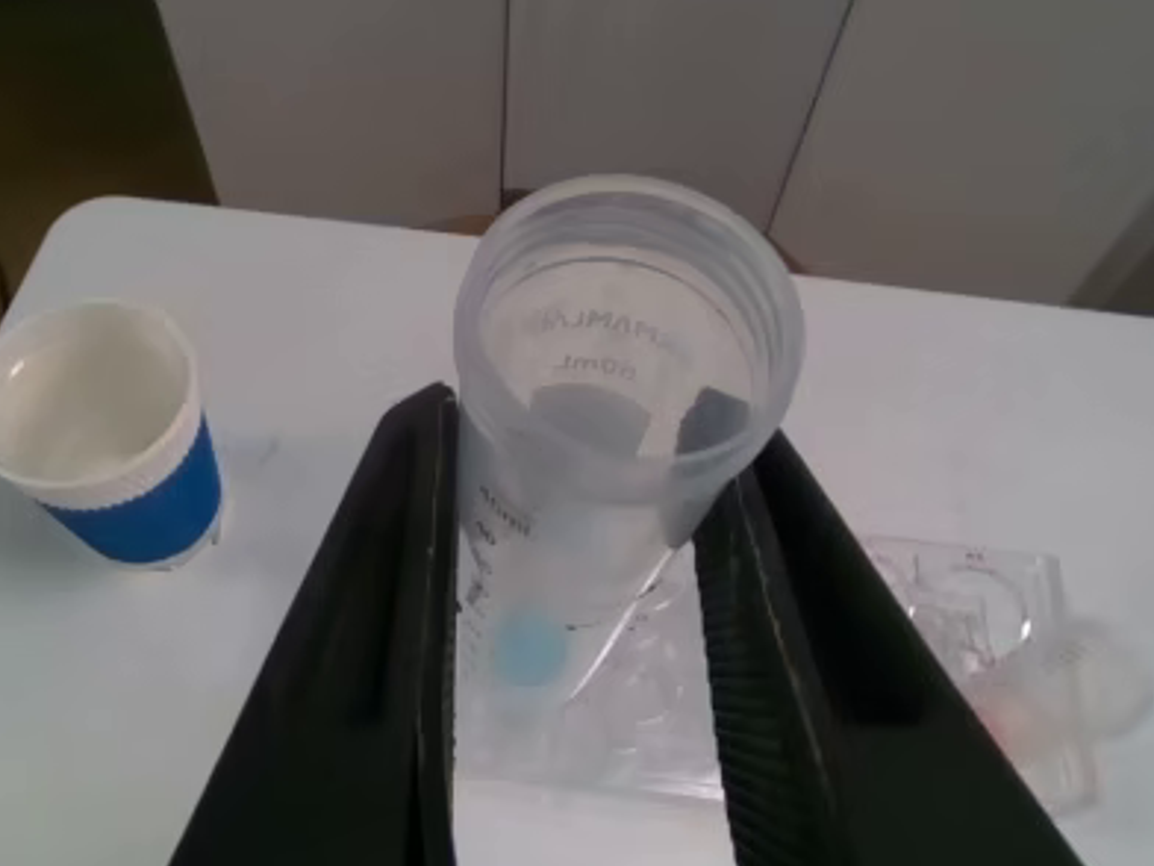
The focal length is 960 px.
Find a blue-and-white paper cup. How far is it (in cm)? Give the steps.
Location: (78, 416)
Edges: (62, 311), (114, 559)
Size in pixels = √((114 - 62)² + (559 - 311)²) = 253 px
True size ≈ 9.3 cm
Distance = focal length × true size / size in pixels = 960 × 9.3 / 253 = 35.3 cm
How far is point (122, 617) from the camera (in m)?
0.376
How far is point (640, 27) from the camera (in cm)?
112.5
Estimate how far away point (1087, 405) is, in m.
0.424
